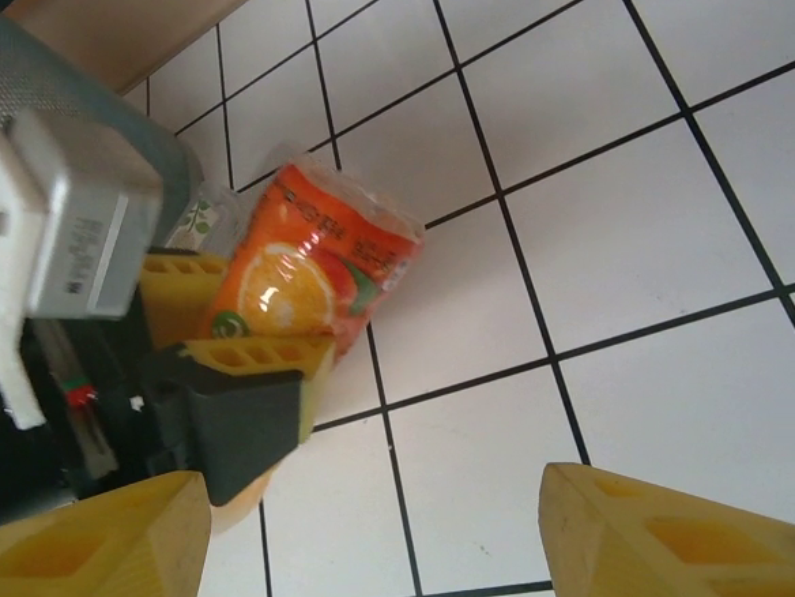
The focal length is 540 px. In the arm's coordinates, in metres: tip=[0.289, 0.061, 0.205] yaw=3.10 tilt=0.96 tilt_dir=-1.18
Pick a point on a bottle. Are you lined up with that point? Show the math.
Bottle: pixel (312, 255)
Where the gripper would land if lowered straight down: (585, 498)
Gap right in the image ≈ -0.048 m
Gap up in the image ≈ 0.077 m
Image right, in the arm's axes = (cos(yaw), sin(yaw)) = (cos(3.10), sin(3.10)) = (-0.999, 0.042)
Image up, in the arm's axes = (-sin(yaw), cos(yaw)) = (-0.042, -0.999)
Move = gap right × image right + gap up × image up = -0.048 × (-0.999, 0.042) + 0.077 × (-0.042, -0.999) = (0.045, -0.079) m
Goal = tip + move = (0.289, 0.061) + (0.045, -0.079) = (0.334, -0.018) m
Distance to move = √(0.045² + (-0.079)²) = 0.091 m
Lined up (within 0.02 m)? 0.091 ≥ 0.02, so no
